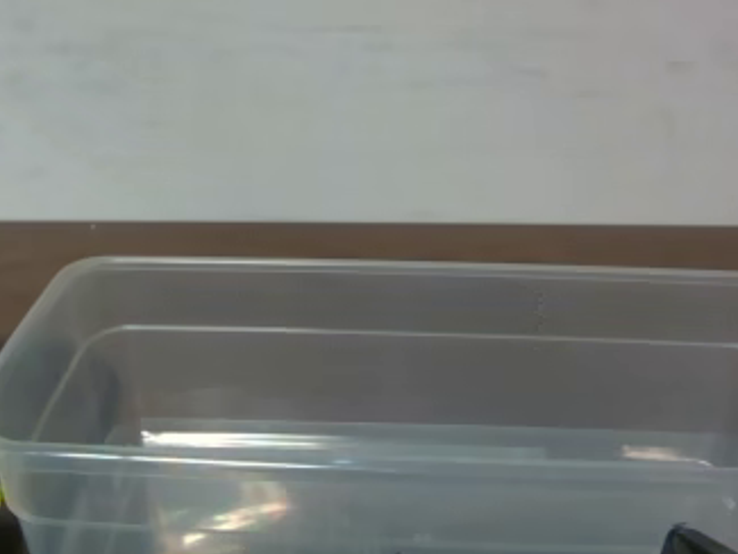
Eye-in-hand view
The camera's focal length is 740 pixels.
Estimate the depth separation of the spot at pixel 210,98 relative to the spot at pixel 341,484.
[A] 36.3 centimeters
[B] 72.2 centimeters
A
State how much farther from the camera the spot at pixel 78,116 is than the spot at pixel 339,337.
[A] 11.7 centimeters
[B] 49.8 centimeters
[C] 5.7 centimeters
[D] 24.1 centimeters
D
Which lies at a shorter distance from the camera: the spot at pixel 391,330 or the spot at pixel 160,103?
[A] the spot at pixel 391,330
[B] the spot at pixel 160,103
A
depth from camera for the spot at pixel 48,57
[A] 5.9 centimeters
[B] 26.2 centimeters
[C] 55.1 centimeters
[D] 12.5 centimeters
C
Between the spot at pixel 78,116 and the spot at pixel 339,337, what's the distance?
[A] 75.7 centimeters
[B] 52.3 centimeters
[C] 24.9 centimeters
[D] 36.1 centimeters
D
